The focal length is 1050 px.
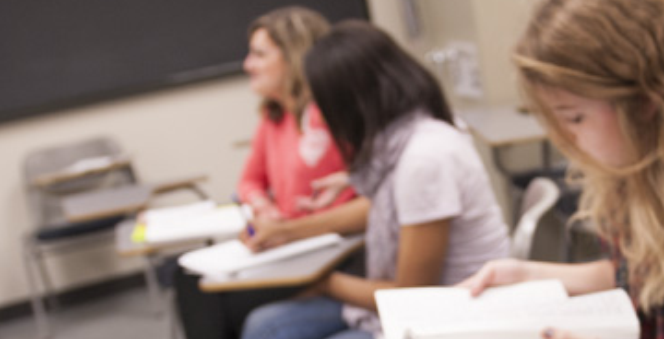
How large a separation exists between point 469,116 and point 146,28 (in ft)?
6.23

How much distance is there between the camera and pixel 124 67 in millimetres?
5552

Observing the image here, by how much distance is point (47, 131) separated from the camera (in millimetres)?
5508

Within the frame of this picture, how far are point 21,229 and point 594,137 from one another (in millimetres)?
4472

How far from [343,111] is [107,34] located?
3.31 metres

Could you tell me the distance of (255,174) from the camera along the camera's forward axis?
3498 millimetres

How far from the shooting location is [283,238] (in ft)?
8.52

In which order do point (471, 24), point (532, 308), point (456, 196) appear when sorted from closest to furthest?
point (532, 308), point (456, 196), point (471, 24)

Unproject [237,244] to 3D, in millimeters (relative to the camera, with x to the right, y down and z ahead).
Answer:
(-235, 190, 2692)

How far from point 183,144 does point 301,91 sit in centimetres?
259

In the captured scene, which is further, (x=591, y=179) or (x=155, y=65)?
(x=155, y=65)

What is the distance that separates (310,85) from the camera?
2.48 m

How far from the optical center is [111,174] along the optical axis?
5.47 metres

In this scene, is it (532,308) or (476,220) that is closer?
(532,308)

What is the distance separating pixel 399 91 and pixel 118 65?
132 inches

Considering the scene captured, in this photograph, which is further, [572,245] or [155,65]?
[155,65]

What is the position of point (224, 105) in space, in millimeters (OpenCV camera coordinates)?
(-553, -328, 5677)

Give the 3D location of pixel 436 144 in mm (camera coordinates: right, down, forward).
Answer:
(231, -55, 2322)

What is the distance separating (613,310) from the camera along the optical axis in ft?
4.53

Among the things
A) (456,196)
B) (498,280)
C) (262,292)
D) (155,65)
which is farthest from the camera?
(155,65)

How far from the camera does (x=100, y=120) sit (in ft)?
18.3

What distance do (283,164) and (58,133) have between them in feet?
8.34

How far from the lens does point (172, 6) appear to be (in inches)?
218
